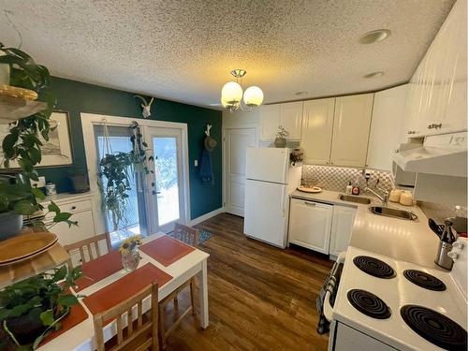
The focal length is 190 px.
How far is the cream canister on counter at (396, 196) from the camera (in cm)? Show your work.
Edges: (396, 188), (393, 202)
True span ≈ 18.4 cm
Span in pixels = sqrt((396 - 393)^2 + (202 - 188)^2) = 14 px
Distance from the camera = focal length * true span / span in pixels = 190 * 18.4 / 14 = 249.7 cm
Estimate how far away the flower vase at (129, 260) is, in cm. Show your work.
Edges: (128, 250), (128, 272)
True span ≈ 16.4 cm
Span in pixels = 272 - 250 = 22 px
Distance from the camera = focal length * true span / span in pixels = 190 * 16.4 / 22 = 141.6 cm
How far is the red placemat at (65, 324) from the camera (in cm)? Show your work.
Edges: (38, 346), (87, 313)
True span ≈ 31.6 cm
Span in pixels = sqrt((87 - 38)^2 + (346 - 313)^2) = 59 px
Distance from the camera = focal length * true span / span in pixels = 190 * 31.6 / 59 = 101.8 cm
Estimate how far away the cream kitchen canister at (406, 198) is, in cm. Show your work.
Edges: (406, 190), (406, 206)
True span ≈ 18.7 cm
Span in pixels = 206 - 190 = 16 px
Distance from the camera = focal length * true span / span in pixels = 190 * 18.7 / 16 = 222.1 cm
